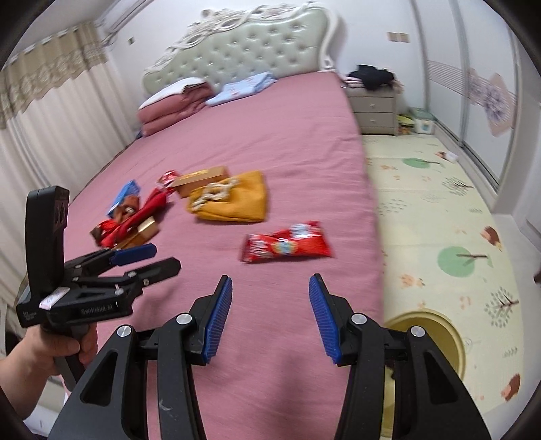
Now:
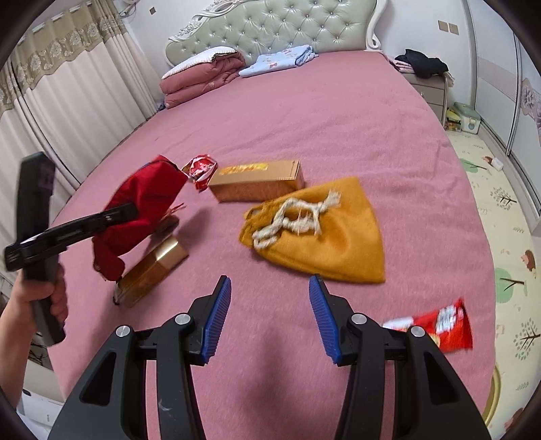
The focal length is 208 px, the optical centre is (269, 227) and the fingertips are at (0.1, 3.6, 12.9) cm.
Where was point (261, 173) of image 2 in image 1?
[204, 175]
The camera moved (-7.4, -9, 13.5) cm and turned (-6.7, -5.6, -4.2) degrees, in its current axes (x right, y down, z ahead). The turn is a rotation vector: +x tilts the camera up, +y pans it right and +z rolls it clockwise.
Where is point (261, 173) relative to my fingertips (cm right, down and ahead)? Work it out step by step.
Same point in image 1: (204, 175)
Lens distortion: too large to triangulate
Estimated depth ~ 24.8 cm
Right of the camera = (x - centre x) * depth / focal length = (261 - 269) * 24.8 / 208 = -1.0 cm
Down from the camera = (y - centre y) * depth / focal length = (173 - 227) * 24.8 / 208 = -6.4 cm
From the fingertips = (right, down, depth) - fingertips = (-1.0, -6.4, 24.8) - (0.1, 3.6, 12.9) = (-1.1, -10.0, 11.9) cm
Is that point where the fingertips would close? no
